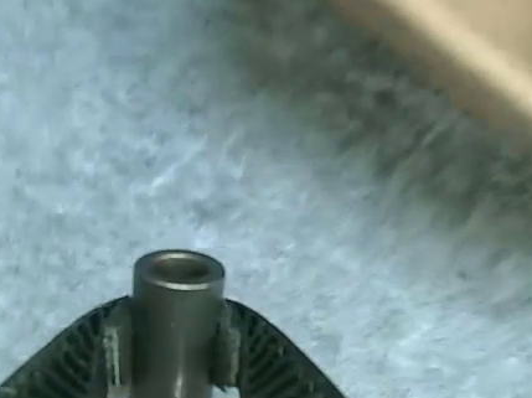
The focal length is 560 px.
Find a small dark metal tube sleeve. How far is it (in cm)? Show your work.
Position in the image: (179, 283)
Endpoints: (133, 342), (214, 344)
Size in pixels = √((214 - 133)² + (344 - 342)²) = 81 px
True size ≈ 1.7 cm
Depth = focal length · true size / size in pixels = 560 · 1.7 / 81 = 11.8 cm
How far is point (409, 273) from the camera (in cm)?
17.4
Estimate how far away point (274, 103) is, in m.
0.158
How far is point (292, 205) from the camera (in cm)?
16.8
